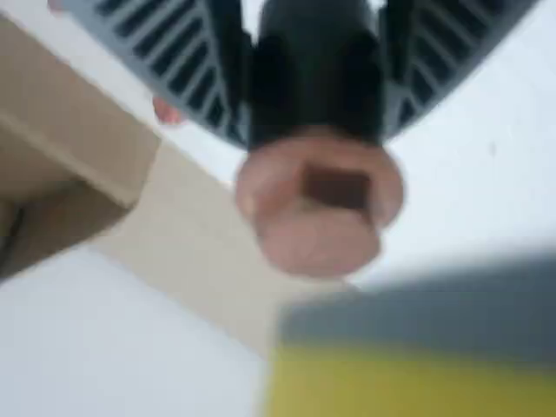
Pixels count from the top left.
[request] Find the depth of the spot at pixel <336, 50>. Give it in inches. Digits only.
[reply] 5.2
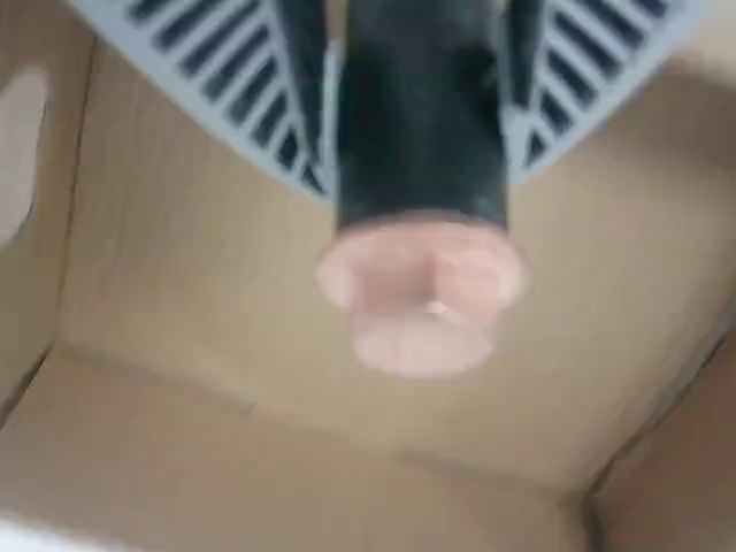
[request] Find the depth of the spot at pixel <467, 258>. Give it in inches. Digits only.
[reply] 4.1
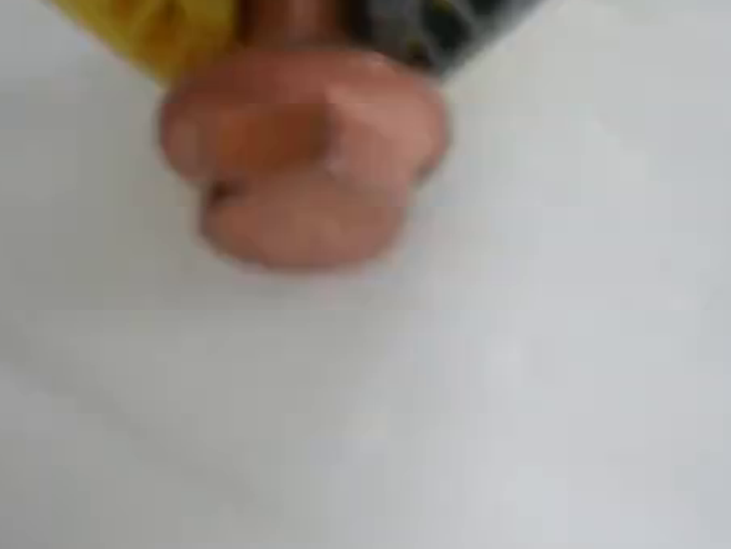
[request] Find the depth of the spot at pixel <52, 75>. Give it in inches. Digits only.
[reply] 5.3
